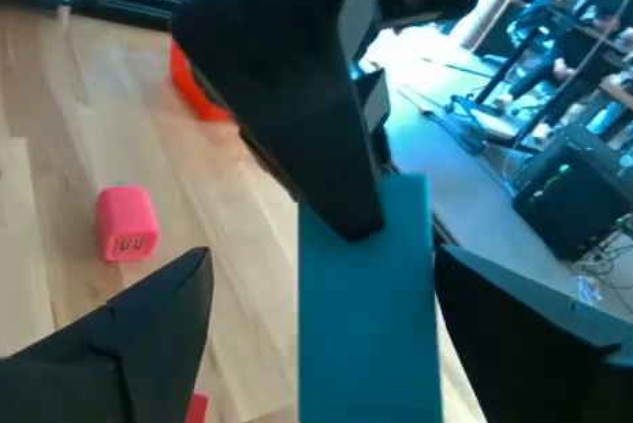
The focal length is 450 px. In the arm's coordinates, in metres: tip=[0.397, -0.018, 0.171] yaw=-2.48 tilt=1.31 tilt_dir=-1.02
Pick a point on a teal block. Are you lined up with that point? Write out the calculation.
Teal block: pixel (368, 318)
Spot straight below the gripper: (325, 273)
Gap right in the image ~ 0.012 m
Gap up in the image ~ -0.009 m
Image right, in the arm's axes = (cos(yaw), sin(yaw)) = (cos(-2.48), sin(-2.48)) = (-0.789, -0.614)
Image up, in the arm's axes = (-sin(yaw), cos(yaw)) = (0.614, -0.789)
Move = gap right * image right + gap up * image up = 0.012 * (-0.789, -0.614) + (-0.009) * (0.614, -0.789) = (-0.015, 0.000) m
Goal = tip + move = (0.397, -0.018) + (-0.015, 0.000) = (0.382, -0.018) m
Length of the move = sqrt((-0.015)**2 + 0.000**2) = 0.015 m
Lined up (within 0.02 m)? 0.015 < 0.02, so yes
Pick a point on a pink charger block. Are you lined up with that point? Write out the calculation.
Pink charger block: pixel (127, 226)
Spot straight below the gripper: (325, 273)
Gap right in the image ~ -0.065 m
Gap up in the image ~ 0.134 m
Image right, in the arm's axes = (cos(yaw), sin(yaw)) = (cos(-2.48), sin(-2.48)) = (-0.789, -0.614)
Image up, in the arm's axes = (-sin(yaw), cos(yaw)) = (0.614, -0.789)
Move = gap right * image right + gap up * image up = -0.065 * (-0.789, -0.614) + 0.134 * (0.614, -0.789) = (0.134, -0.066) m
Goal = tip + move = (0.397, -0.018) + (0.134, -0.066) = (0.531, -0.084) m
Length of the move = sqrt(0.134**2 + (-0.066)**2) = 0.149 m
Lined up (within 0.02 m)? 0.149 >= 0.02, so no
